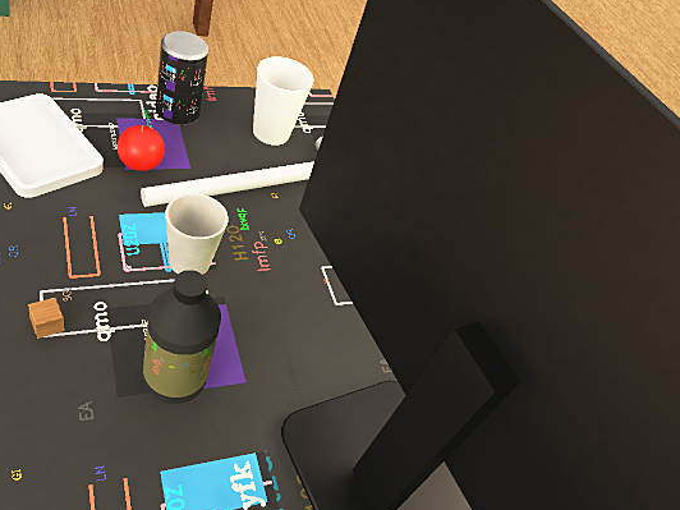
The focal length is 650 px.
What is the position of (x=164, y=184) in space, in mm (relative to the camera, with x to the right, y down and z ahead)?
(-242, -97, 890)

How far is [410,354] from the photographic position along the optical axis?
1.961 feet

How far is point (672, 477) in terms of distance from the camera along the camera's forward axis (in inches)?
15.14

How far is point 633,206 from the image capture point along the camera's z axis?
37.4 centimetres

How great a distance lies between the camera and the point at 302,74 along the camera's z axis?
38.43 inches

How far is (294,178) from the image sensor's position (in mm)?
948

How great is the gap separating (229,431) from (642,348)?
1.450ft

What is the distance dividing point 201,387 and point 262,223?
0.28 m

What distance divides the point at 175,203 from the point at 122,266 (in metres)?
0.10

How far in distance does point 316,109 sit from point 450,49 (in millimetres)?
638

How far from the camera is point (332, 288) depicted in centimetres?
85.4

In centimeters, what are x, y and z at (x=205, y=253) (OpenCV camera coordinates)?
(-15.9, -0.2, 76.5)

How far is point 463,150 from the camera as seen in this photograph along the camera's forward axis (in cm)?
48.6

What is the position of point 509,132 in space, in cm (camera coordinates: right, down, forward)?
(11.4, -8.3, 44.4)

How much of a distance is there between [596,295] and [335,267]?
32.7 centimetres

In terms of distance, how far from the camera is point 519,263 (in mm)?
458

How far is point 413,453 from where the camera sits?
0.57m
